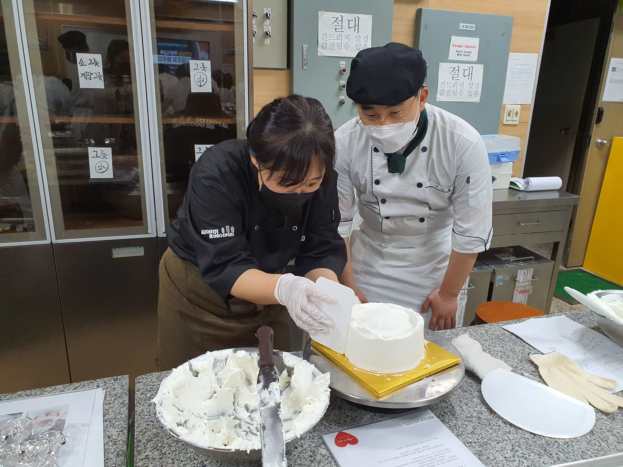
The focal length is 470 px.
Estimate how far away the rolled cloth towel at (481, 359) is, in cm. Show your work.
Endpoints: (462, 334), (509, 371)
True size ≈ 12.7 cm
Apparent size = √((509 − 462)² + (371 − 334)²) = 60 px
Depth = focal length × true size ÷ apparent size = 470 × 12.7 ÷ 60 = 99.5 cm
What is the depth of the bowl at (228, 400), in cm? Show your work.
Endpoints: (151, 400), (329, 400)
True size ≈ 28.5 cm
Apparent size = 329 − 151 = 178 px
Depth = focal length × true size ÷ apparent size = 470 × 28.5 ÷ 178 = 75.3 cm
